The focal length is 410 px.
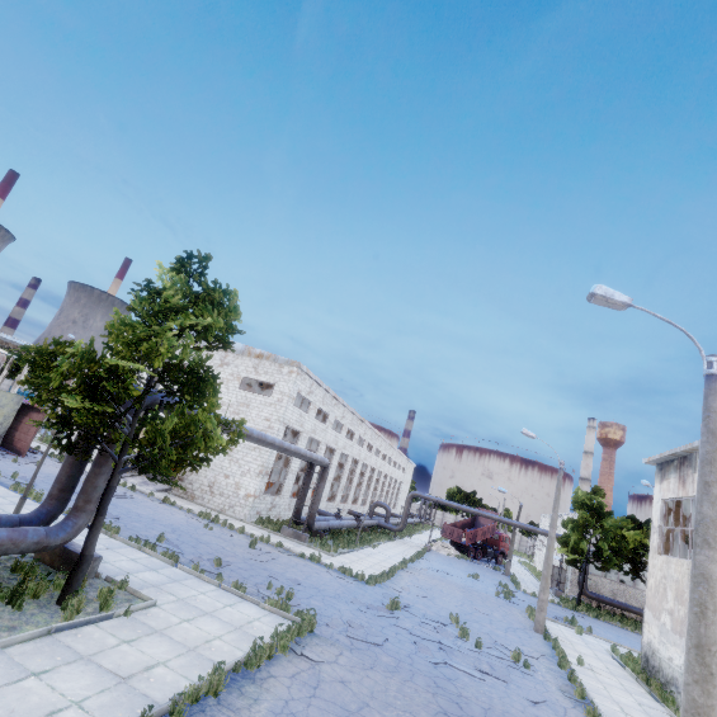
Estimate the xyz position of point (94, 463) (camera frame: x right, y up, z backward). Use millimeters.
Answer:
(-7228, -2897, -10957)

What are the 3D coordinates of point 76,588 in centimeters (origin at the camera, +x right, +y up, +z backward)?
(-663, -541, -942)

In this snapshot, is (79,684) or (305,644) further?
(305,644)

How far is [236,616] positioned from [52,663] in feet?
17.2

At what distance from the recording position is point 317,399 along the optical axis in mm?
34136

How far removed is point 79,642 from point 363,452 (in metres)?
42.4

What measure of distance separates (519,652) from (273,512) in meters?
19.4

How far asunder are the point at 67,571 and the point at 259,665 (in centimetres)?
531

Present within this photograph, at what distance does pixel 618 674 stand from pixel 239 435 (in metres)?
20.2

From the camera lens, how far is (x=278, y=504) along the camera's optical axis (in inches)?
1214

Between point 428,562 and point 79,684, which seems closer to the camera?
point 79,684

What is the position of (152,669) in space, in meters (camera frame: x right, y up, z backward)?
(-4.07, -6.14, -7.94)

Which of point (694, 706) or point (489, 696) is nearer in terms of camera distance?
point (694, 706)

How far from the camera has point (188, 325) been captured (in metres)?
10.7

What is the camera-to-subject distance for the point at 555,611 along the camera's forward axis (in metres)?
29.6

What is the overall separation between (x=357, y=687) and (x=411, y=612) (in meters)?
8.62

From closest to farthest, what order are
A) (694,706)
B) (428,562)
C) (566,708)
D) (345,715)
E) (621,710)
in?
(694,706), (345,715), (566,708), (621,710), (428,562)

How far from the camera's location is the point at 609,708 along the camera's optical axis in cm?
1361

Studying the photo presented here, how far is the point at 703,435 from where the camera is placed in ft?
26.5

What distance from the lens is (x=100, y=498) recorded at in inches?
390

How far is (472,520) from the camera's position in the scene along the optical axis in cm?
5191

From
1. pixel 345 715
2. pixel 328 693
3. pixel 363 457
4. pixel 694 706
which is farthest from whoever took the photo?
pixel 363 457
